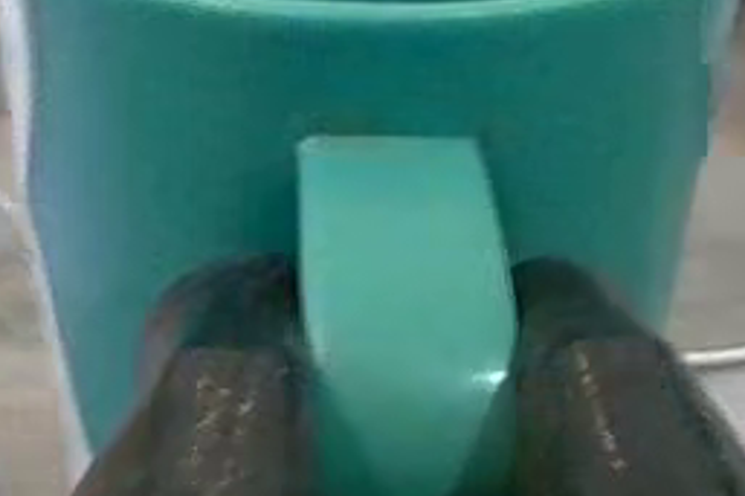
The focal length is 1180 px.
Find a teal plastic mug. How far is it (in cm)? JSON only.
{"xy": [384, 152], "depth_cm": 9.4}
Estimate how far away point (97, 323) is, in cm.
12.6
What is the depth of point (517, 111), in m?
0.098
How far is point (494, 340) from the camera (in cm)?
7.8
